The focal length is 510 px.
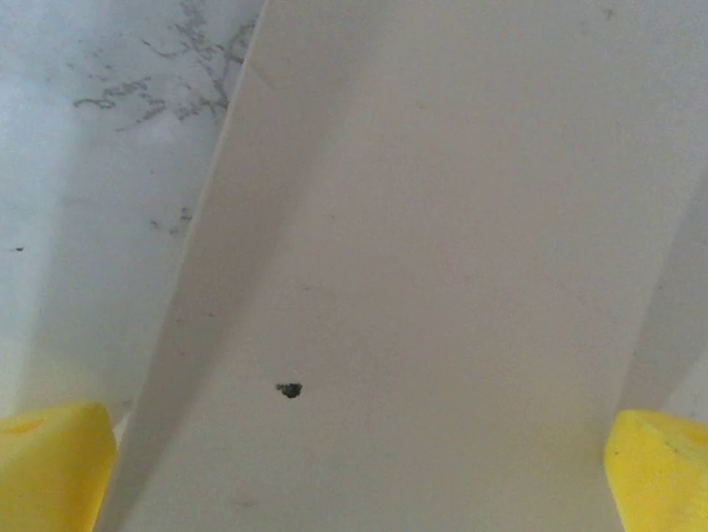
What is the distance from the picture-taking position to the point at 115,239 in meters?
0.091

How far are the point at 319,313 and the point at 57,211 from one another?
0.160 feet

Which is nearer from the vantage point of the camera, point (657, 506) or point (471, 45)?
point (657, 506)

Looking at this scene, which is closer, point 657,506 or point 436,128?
point 657,506

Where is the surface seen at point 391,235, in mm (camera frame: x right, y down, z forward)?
(7, -6, 97)

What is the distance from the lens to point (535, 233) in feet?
0.340

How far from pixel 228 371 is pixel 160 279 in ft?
0.071

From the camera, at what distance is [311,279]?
0.094 meters

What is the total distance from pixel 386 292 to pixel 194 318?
0.117ft

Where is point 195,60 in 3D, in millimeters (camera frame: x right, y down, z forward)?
(-29, -38, 93)

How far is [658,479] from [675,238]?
0.192ft

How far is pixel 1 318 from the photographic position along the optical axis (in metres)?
0.085

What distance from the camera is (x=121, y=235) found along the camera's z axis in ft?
0.299

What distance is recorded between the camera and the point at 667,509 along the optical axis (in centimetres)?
7.7

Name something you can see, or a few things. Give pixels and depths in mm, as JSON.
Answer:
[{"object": "veined marble", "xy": [87, 110], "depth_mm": 87}, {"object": "folder", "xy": [435, 291], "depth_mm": 99}]

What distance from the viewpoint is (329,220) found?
9.5 centimetres

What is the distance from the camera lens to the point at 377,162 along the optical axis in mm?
97
